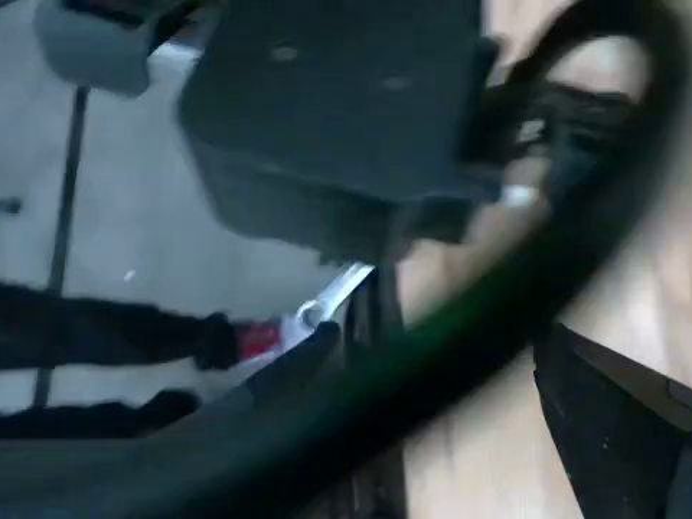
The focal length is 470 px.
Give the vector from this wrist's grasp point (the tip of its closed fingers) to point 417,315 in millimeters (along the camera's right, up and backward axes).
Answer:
(7, -4, -85)

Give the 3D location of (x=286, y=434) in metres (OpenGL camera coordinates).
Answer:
(-0.008, -0.024, -0.066)

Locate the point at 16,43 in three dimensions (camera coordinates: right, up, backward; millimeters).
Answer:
(-1262, 832, -1939)

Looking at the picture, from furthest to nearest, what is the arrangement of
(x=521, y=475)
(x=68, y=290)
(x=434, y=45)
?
1. (x=68, y=290)
2. (x=521, y=475)
3. (x=434, y=45)

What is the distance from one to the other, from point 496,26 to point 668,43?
0.070m

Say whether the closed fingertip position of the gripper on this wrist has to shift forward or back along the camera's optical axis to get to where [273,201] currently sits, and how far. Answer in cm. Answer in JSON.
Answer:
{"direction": "back", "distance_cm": 1.9}

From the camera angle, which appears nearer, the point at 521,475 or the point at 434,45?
the point at 434,45

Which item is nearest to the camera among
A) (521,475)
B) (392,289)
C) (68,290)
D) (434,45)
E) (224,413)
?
(224,413)

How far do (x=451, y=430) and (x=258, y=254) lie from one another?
1.057 meters

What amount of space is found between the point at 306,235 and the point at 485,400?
11.3 cm

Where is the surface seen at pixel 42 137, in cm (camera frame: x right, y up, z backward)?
(-103.5, 41.9, -171.4)

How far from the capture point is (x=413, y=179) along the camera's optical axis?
0.077 m

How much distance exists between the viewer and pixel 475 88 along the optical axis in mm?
85

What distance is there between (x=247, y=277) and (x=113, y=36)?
109.0 centimetres

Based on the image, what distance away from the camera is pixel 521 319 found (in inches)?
6.78

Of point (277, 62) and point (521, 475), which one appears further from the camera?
point (521, 475)

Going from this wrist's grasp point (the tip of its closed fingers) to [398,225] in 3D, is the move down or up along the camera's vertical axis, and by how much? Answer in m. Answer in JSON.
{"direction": "up", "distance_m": 0.025}

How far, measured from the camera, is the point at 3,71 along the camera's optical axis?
1927 millimetres

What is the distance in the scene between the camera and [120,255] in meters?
1.412

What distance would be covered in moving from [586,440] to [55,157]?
1.902 m

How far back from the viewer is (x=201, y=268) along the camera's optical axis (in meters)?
1.268

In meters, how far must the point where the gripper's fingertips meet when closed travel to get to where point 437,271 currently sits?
0.087

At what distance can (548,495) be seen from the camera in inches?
6.14

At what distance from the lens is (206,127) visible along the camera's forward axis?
0.258 ft

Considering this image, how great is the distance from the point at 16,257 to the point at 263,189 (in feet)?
6.096

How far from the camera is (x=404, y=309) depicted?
19.5cm

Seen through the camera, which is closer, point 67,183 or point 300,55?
point 300,55
